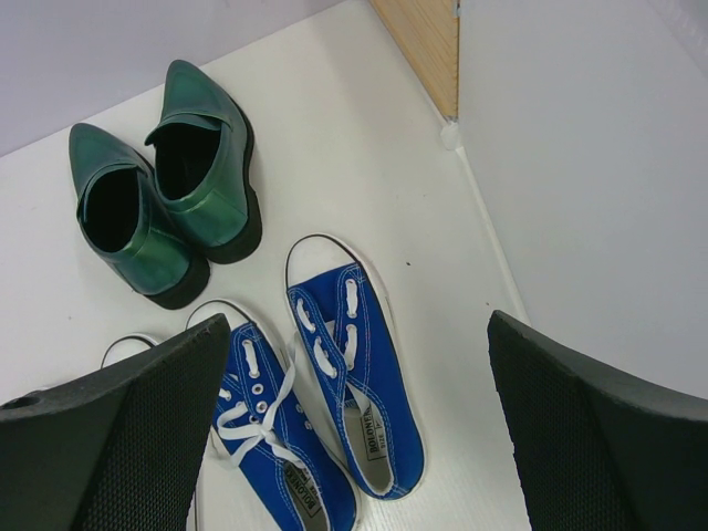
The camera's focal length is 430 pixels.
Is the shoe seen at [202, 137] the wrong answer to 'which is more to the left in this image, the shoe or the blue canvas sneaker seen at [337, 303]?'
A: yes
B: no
B
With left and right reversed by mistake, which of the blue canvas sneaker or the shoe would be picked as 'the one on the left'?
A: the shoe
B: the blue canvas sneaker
B
